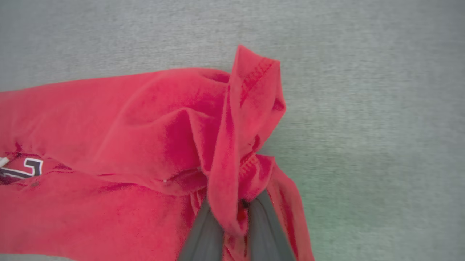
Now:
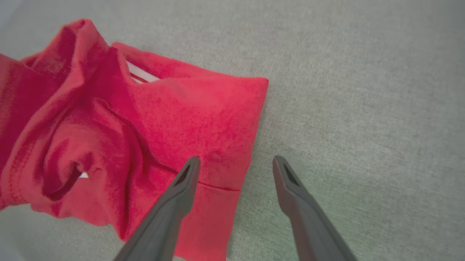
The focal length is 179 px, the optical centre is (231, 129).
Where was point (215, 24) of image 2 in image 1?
[32, 31]
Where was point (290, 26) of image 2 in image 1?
[97, 4]
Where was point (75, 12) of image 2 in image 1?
out of view
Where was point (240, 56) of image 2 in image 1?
[57, 56]
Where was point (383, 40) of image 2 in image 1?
out of view
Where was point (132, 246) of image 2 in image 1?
on the gripper
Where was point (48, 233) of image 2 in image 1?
out of view
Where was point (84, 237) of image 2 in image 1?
out of view
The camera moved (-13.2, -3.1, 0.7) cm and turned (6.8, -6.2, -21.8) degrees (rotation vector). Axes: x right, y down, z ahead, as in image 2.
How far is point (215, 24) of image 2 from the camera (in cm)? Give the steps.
Same point in image 1: (32, 31)
Lens distortion: too large to triangulate
Depth ~ 22.0 cm
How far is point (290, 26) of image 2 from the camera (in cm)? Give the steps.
Same point in image 1: (97, 4)
Lens distortion: too large to triangulate
Depth ~ 20.1 cm
